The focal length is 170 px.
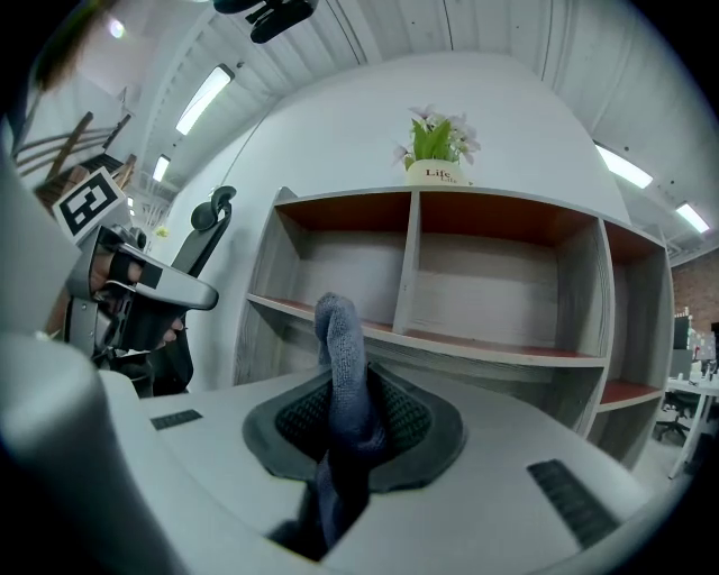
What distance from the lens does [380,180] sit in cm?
41.0

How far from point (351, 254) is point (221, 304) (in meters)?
0.59

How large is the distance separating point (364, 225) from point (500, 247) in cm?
28.6

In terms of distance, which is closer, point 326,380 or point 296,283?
point 326,380

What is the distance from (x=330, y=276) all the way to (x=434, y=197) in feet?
0.92

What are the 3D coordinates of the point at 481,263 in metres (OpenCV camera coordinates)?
(0.232, -0.037, 0.285)

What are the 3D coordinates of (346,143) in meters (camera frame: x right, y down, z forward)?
(-0.048, -0.493, 0.501)

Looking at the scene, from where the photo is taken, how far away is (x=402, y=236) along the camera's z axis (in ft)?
1.17

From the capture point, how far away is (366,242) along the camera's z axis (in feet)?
1.27

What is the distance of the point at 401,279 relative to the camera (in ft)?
0.69

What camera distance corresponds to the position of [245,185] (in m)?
0.73

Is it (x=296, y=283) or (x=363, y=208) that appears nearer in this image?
(x=363, y=208)

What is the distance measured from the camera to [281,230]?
0.38 metres

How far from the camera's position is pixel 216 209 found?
0.47 m

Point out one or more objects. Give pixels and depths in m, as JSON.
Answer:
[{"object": "cloth", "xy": [343, 371], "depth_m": 0.085}]

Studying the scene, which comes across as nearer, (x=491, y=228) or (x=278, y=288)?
(x=491, y=228)

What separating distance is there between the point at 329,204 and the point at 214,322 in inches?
27.77

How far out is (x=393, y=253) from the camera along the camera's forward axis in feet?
1.17
